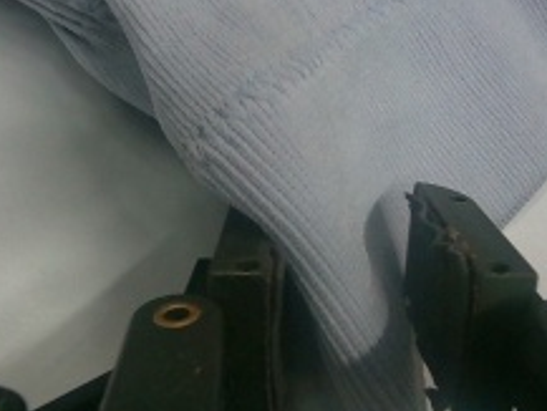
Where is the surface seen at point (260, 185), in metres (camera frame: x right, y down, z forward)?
(-0.002, -0.003, 0.086)

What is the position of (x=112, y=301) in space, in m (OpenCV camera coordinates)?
(-0.030, 0.018, 0.102)

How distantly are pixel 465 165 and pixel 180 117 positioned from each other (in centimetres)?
6.5

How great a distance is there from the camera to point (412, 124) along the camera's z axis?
0.111 meters

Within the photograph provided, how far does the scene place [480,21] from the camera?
5.21 inches

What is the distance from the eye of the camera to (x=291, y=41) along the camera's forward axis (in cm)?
9.4

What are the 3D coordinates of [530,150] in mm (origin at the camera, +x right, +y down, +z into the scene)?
(62, -13, 130)

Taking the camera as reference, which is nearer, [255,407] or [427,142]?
[255,407]

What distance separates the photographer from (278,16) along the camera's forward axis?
9.4cm

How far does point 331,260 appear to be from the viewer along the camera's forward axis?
88 millimetres

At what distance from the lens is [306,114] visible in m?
0.092

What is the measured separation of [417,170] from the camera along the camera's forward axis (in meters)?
0.109

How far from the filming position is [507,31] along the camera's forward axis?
5.45 inches

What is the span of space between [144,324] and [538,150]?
0.107m

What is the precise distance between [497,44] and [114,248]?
0.104 m

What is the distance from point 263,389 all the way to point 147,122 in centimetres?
6.6

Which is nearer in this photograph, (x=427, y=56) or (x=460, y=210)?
(x=460, y=210)

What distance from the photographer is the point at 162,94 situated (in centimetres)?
8.5

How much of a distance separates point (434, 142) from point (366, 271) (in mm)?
37

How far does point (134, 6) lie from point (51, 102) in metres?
0.039
